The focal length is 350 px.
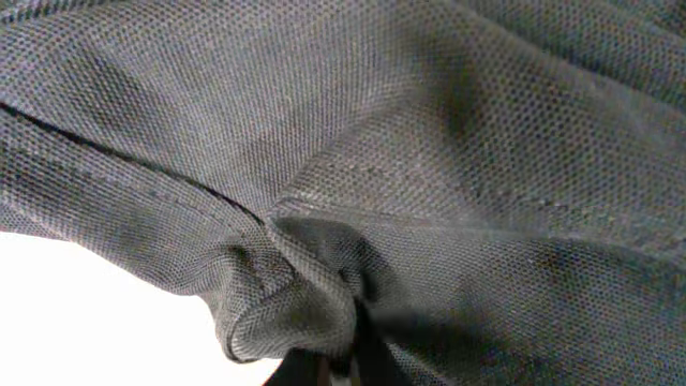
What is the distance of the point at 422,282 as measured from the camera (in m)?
0.09

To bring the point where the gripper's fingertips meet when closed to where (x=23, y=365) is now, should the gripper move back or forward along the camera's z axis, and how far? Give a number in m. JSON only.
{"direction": "forward", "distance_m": 0.031}

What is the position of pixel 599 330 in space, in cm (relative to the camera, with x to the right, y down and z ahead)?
(6.3, 3.3, 8.4)

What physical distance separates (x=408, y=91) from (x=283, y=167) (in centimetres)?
3.3

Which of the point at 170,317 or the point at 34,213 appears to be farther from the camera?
the point at 170,317

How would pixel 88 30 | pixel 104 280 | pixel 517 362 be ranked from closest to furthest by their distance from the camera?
pixel 88 30, pixel 517 362, pixel 104 280

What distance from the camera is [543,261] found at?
7.9 centimetres

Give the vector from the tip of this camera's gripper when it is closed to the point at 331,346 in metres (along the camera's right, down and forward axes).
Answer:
(-0.001, 0.000, -0.019)

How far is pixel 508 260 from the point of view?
0.08 metres

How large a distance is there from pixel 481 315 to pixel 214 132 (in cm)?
7.9

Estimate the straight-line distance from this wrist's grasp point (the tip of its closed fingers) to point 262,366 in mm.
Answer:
48

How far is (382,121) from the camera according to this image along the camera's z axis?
0.233ft

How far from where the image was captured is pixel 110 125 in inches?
3.02

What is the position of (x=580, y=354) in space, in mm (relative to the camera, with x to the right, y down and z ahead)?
(60, 41, 87)

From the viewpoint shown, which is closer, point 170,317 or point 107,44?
point 107,44

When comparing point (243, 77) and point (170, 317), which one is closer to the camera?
point (243, 77)

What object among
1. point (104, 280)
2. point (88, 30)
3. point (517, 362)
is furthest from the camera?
point (104, 280)

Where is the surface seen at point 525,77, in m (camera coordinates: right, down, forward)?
(0.034, -0.022, 0.064)

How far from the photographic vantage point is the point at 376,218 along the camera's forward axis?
0.241ft

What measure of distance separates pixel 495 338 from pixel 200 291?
8.2 cm

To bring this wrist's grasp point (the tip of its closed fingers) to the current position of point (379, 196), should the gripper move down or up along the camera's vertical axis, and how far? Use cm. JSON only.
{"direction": "up", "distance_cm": 3.3}

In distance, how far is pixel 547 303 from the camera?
0.08 m

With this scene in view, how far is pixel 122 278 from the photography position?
0.11 metres

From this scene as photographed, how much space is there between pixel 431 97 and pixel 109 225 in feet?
0.27

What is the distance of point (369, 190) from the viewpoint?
72 millimetres

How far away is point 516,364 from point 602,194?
0.167 feet
